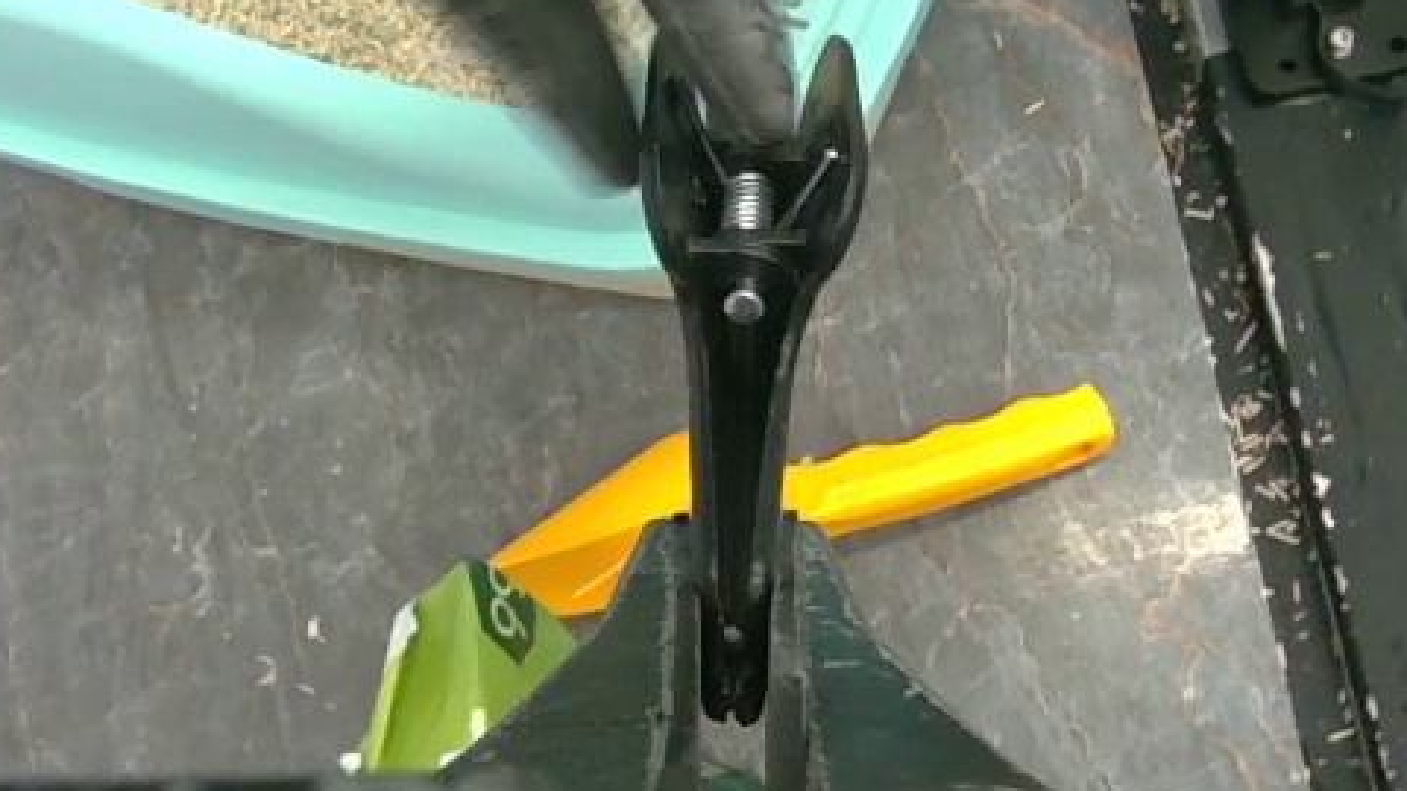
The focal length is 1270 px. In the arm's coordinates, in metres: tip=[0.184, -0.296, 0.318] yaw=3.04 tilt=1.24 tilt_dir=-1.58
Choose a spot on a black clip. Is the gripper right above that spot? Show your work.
Black clip: at (748, 203)
Where the gripper would land: (741, 548)
Gap right in the picture ≈ 0.009 m
Gap up in the picture ≈ 0.027 m
Picture right, in the arm's axes = (cos(yaw), sin(yaw)) = (cos(3.04), sin(3.04)) = (-0.995, 0.101)
Picture up, in the arm's axes = (-sin(yaw), cos(yaw)) = (-0.101, -0.995)
Move = gap right × picture right + gap up × picture up = 0.009 × (-0.995, 0.101) + 0.027 × (-0.101, -0.995) = (-0.012, -0.026) m
New position = tip + move = (0.184, -0.296) + (-0.012, -0.026) = (0.172, -0.322) m
Length of the move = √((-0.012)² + (-0.026)²) = 0.029 m
Lined up (within 0.02 m)? 0.029 ≥ 0.02, so no
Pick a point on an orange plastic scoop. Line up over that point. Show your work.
Orange plastic scoop: at (965, 461)
Where the gripper would land: (741, 548)
Gap right in the picture ≈ 0.004 m
Gap up in the picture ≈ 0.092 m
Picture right, in the arm's axes = (cos(yaw), sin(yaw)) = (cos(3.04), sin(3.04)) = (-0.995, 0.101)
Picture up, in the arm's axes = (-sin(yaw), cos(yaw)) = (-0.101, -0.995)
Move = gap right × picture right + gap up × picture up = 0.004 × (-0.995, 0.101) + 0.092 × (-0.101, -0.995) = (-0.013, -0.091) m
New position = tip + move = (0.184, -0.296) + (-0.013, -0.091) = (0.171, -0.387) m
Length of the move = √((-0.013)² + (-0.091)²) = 0.092 m
Lined up before the move (within 0.02 m)? 0.092 ≥ 0.02, so no
